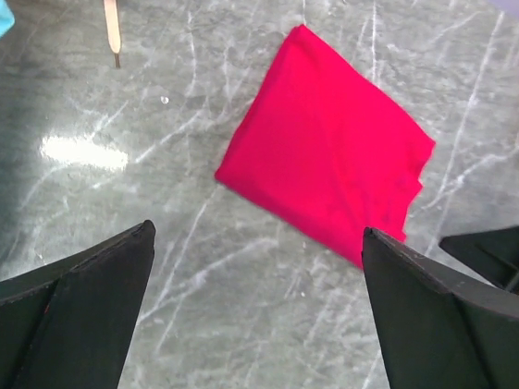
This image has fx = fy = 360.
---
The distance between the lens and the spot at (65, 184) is 12.8 inches.
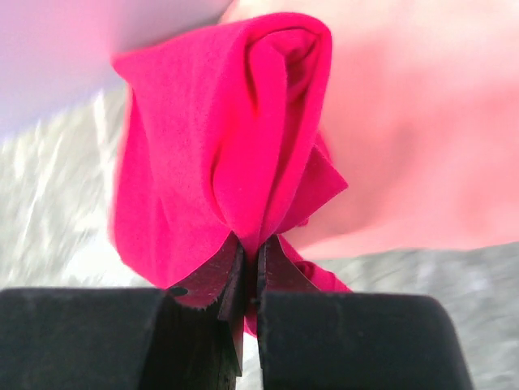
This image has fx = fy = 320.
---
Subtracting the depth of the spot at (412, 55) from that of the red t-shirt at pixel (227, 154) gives -3.7 inches.
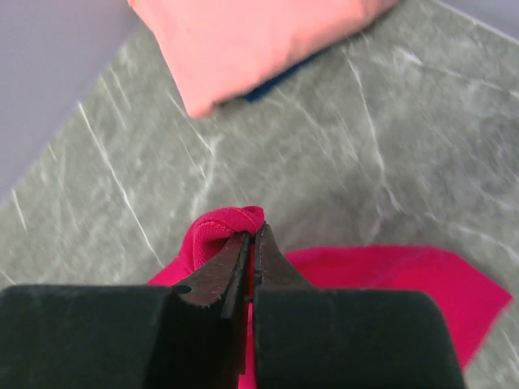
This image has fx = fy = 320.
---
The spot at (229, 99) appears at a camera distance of 14.0 inches.
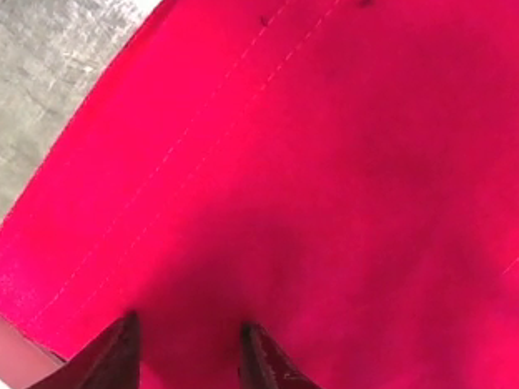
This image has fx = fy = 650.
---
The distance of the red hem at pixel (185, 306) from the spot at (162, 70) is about 2.1 inches.
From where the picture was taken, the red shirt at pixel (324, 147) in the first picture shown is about 15.2 inches away.
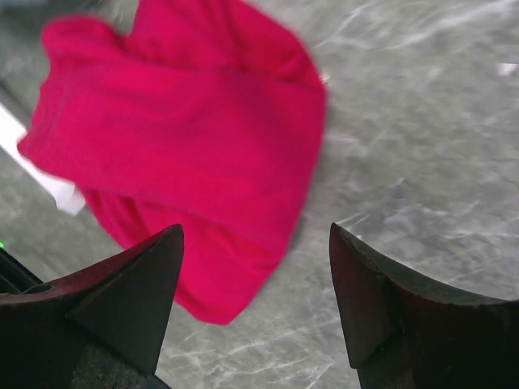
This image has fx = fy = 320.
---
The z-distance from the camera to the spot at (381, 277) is 3.3 inches.
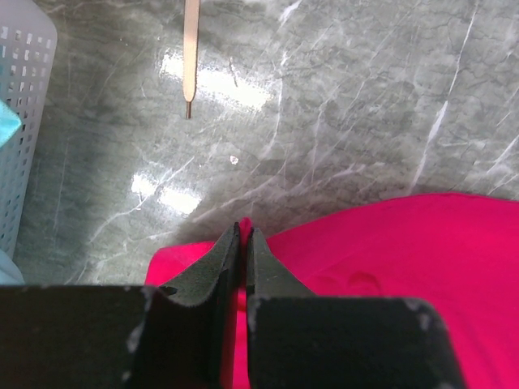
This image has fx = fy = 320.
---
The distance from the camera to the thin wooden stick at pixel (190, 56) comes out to 9.7 inches.
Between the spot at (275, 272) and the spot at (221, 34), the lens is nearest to the spot at (275, 272).
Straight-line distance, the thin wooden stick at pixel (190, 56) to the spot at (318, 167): 5.3 inches.
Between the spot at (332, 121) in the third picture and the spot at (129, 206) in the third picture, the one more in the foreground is the spot at (332, 121) in the third picture.
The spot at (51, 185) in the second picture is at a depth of 12.3 inches.
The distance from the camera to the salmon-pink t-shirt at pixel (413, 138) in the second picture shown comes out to 9.2 inches.
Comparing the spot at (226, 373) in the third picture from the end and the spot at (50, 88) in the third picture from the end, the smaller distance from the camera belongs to the spot at (50, 88) in the third picture from the end.
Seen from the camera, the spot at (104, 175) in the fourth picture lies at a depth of 5.2 inches.
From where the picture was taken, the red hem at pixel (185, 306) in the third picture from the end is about 5.7 inches away.
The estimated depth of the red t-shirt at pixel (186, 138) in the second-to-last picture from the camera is 7.5 inches.
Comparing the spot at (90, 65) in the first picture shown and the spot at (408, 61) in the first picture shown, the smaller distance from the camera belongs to the spot at (90, 65) in the first picture shown.
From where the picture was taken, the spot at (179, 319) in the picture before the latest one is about 12.3 inches away.
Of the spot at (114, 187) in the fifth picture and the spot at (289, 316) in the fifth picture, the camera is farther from the spot at (289, 316) in the fifth picture.
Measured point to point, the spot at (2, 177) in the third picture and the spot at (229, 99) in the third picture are 12.4 inches apart.
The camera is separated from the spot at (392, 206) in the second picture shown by 9.6 inches.
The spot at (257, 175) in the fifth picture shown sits 8.1 inches from the camera.
